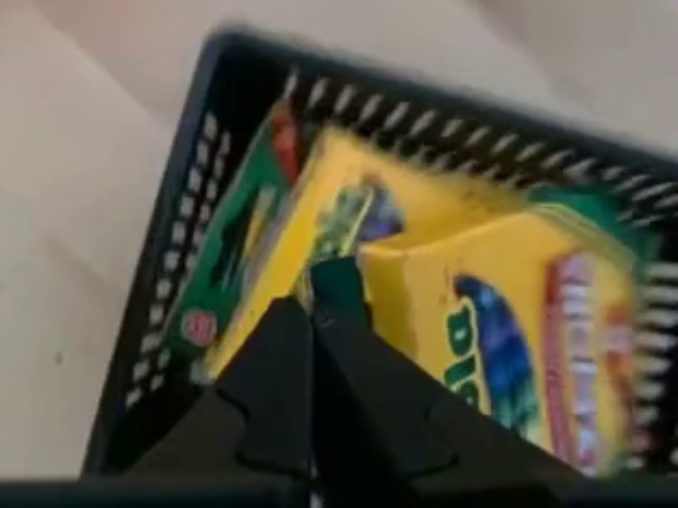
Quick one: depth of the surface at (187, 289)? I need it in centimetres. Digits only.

17.1

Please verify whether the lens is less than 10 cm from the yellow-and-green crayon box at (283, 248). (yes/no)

No

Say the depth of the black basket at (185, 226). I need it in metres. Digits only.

0.165

